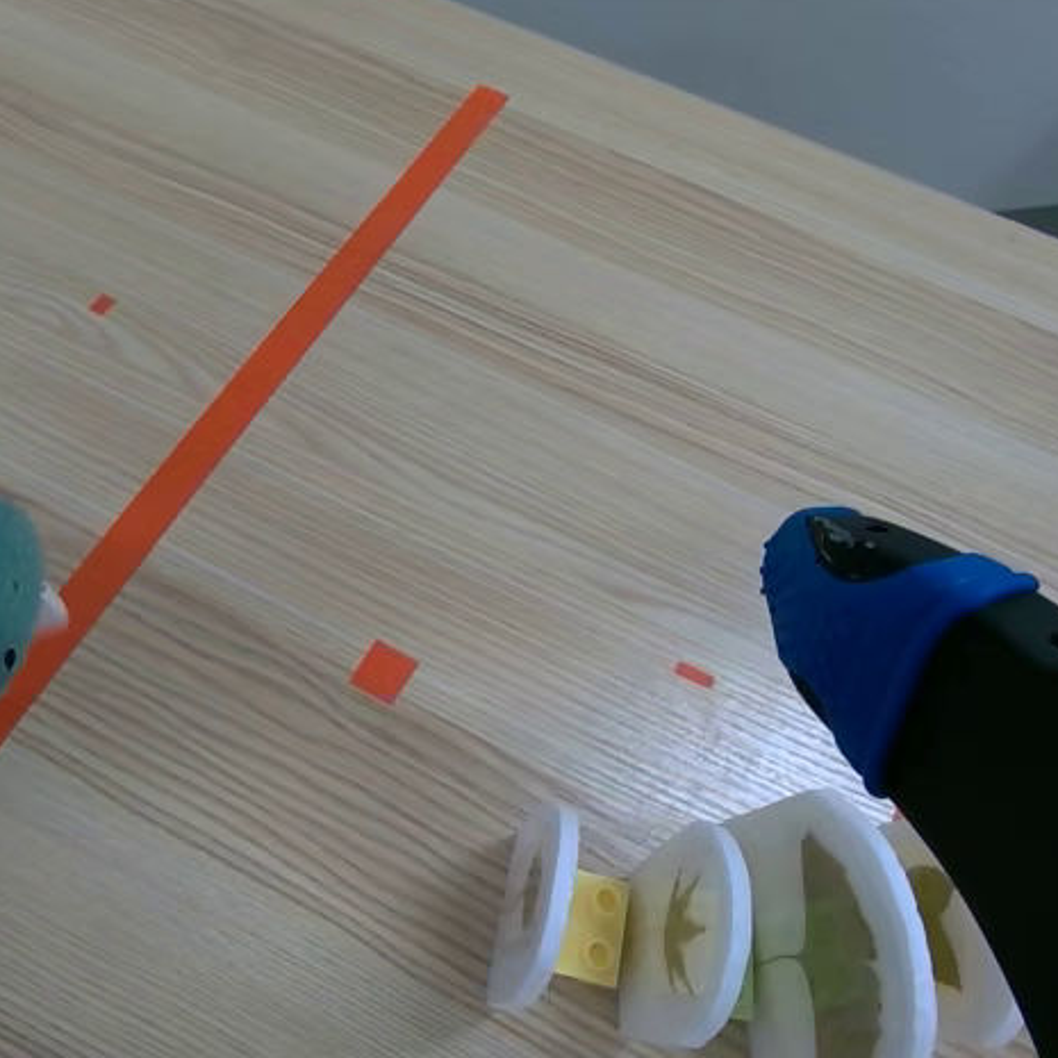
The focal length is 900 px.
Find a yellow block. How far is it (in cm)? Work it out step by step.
Pixel: (599, 924)
Edges: (584, 980), (608, 876)
Size in pixels = √((608 - 584)² + (980 - 876)²) = 107 px
Real size ≈ 3.4 cm
Distance = focal length · real size / size in pixels = 900 · 3.4 / 107 = 28.6 cm
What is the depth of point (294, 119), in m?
0.478
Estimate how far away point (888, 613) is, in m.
0.092
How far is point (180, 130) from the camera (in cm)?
46.5
